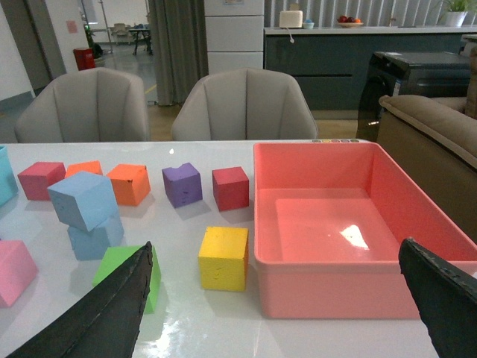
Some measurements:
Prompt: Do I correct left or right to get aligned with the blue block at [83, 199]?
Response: Left

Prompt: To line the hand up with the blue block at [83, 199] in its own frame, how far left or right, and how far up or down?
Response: Left by 224 millimetres; down by 155 millimetres

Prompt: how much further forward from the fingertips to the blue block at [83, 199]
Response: 266 millimetres

